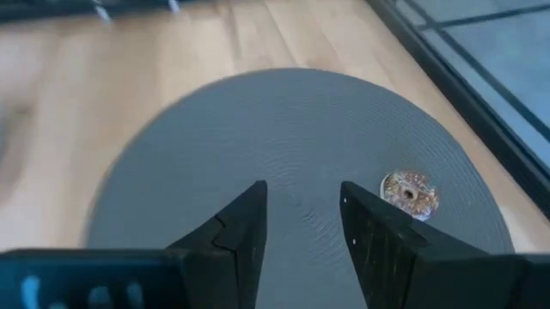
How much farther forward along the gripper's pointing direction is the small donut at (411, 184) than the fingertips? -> The small donut at (411, 184): 14.1 centimetres.
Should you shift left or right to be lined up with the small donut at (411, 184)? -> The small donut at (411, 184)? right.
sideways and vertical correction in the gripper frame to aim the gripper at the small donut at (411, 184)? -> The gripper should go 11.8 centimetres right and 6.3 centimetres down.
